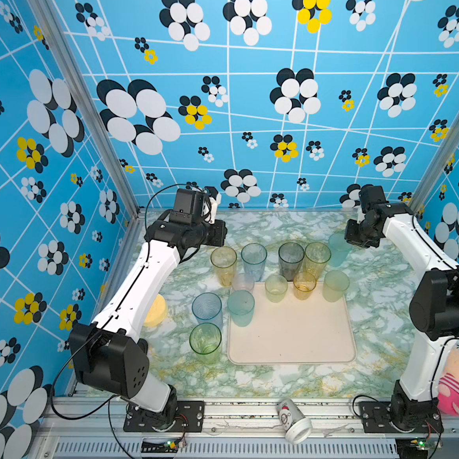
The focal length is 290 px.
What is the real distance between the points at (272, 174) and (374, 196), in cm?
47.5
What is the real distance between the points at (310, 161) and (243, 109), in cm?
32.2
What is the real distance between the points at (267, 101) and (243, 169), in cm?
27.8
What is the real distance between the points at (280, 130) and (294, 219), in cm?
36.8
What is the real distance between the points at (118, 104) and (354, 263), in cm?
96.2
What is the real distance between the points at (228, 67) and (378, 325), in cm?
90.6
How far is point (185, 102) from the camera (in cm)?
91.8
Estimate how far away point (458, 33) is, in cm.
77.2
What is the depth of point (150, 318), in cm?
89.3
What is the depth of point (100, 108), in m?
0.930
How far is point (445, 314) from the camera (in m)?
0.528
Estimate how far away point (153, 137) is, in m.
1.015
